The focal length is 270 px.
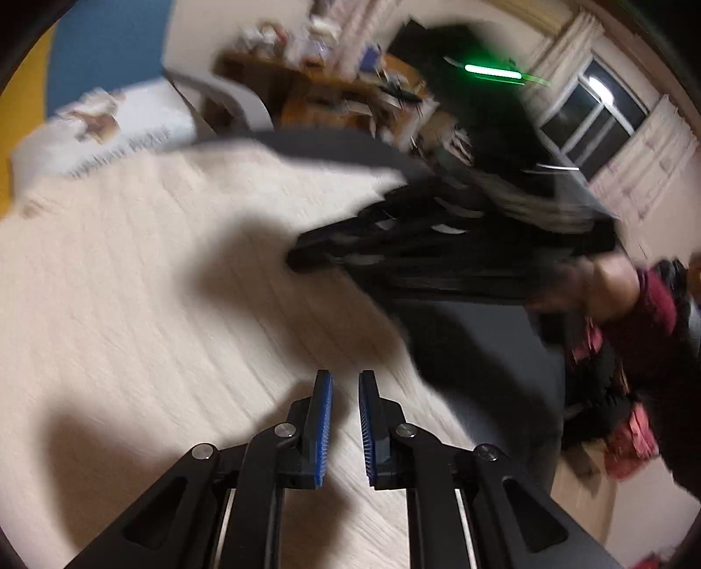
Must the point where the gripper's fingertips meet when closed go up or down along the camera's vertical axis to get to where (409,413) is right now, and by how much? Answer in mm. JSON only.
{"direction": "down", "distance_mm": 32}

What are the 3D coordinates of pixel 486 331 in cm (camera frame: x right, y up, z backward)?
(13.3, -2.6, -22.9)

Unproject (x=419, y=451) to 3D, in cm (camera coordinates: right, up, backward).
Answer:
(2.2, -4.3, -6.8)

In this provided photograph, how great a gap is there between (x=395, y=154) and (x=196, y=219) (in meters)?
0.401

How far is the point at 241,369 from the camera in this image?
0.129 metres

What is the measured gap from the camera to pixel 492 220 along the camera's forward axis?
9.8 centimetres

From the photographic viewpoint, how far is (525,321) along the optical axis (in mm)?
277

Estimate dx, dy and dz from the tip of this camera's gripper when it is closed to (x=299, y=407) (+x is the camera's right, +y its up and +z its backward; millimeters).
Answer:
(-17, -4, 36)

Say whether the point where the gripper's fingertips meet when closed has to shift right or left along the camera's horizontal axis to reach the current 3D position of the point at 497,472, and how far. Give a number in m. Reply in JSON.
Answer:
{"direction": "right", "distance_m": 0.042}

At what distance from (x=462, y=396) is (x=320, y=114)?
3.510 ft

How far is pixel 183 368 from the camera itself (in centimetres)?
11.6

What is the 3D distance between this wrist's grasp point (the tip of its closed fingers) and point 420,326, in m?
0.089

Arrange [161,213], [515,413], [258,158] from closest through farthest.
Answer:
1. [161,213]
2. [515,413]
3. [258,158]

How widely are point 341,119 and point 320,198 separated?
36.79 inches

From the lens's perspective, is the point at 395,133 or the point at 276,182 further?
the point at 395,133

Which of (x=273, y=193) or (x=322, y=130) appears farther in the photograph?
(x=322, y=130)

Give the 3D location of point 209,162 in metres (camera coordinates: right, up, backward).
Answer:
(-0.122, 0.128, -0.195)

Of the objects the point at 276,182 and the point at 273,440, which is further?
the point at 276,182

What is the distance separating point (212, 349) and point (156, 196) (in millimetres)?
133

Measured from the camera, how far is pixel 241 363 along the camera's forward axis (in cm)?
13.1

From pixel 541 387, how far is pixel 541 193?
0.238 m

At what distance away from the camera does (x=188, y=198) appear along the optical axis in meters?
0.168

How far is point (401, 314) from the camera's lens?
194 millimetres

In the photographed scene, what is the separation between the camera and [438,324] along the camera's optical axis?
206 millimetres

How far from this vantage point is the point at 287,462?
69mm

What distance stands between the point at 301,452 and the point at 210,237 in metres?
0.149

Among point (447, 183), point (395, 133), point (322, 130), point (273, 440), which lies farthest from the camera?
point (395, 133)
